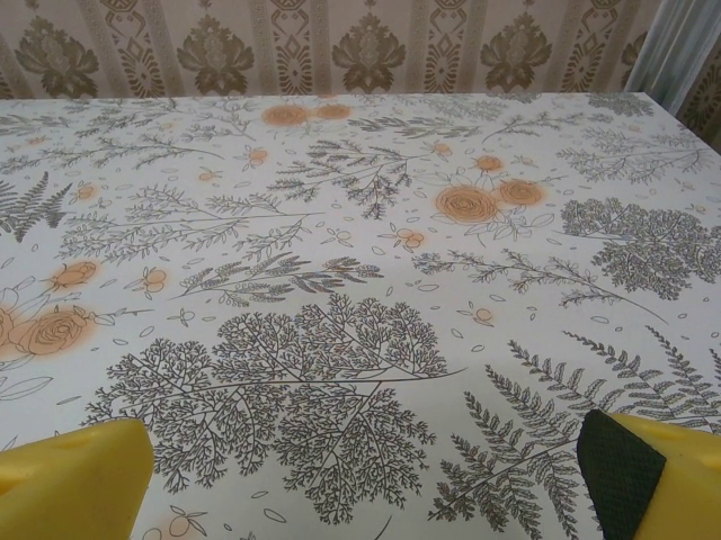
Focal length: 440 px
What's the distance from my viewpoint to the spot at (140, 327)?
Approx. 8 inches.
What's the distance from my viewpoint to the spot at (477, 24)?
Approx. 16 inches.
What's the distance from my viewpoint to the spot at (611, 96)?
Approx. 16 inches.
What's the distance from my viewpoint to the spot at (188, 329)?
Approx. 8 inches.
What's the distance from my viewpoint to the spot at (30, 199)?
Approx. 11 inches.
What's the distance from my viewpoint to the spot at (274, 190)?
Approx. 12 inches.
